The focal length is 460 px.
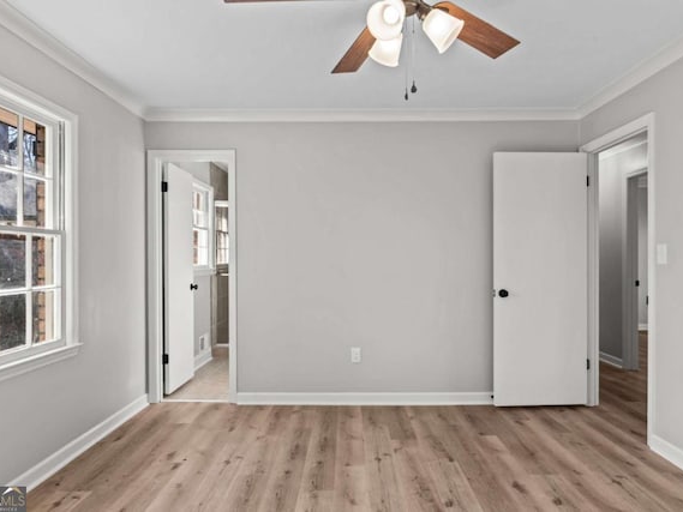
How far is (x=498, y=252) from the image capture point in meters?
3.72

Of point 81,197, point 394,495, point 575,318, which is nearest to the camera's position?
point 394,495

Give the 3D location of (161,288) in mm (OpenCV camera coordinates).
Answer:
(-1533, 276, 3890)

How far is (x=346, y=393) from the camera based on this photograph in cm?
384

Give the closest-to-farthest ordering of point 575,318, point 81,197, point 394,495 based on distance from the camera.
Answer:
point 394,495, point 81,197, point 575,318

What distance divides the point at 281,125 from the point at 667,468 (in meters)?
3.53

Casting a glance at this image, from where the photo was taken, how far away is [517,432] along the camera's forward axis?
3225 mm

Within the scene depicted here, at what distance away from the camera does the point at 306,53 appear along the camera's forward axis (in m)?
2.74

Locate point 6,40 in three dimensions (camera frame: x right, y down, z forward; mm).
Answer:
(-1675, -1081, 2272)

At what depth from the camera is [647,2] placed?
225 centimetres

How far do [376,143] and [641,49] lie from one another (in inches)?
73.8

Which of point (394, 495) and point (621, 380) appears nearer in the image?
point (394, 495)

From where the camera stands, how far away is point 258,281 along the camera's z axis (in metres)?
3.85

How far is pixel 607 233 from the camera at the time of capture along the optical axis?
17.7 ft

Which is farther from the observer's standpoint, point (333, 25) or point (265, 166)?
point (265, 166)

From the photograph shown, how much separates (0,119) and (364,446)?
276cm

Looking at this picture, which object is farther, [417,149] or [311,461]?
[417,149]

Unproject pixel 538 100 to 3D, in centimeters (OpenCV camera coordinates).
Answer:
(153, -122, 361)

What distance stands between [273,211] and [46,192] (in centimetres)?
165

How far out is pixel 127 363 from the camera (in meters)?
3.50

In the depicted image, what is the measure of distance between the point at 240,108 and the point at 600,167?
4.35m

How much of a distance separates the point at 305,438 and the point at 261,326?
107cm

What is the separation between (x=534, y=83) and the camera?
10.7 feet
